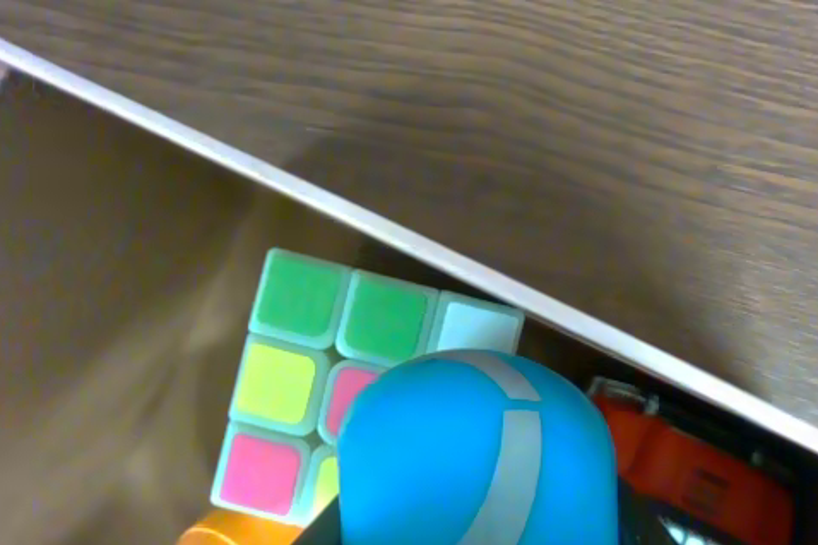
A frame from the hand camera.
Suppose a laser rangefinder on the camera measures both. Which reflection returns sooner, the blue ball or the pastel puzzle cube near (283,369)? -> the blue ball
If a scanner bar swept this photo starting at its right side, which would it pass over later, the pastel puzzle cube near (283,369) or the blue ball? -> the pastel puzzle cube
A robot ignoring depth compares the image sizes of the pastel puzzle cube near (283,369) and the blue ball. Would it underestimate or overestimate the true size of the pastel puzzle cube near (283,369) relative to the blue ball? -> underestimate
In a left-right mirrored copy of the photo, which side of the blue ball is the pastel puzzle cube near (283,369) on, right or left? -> right
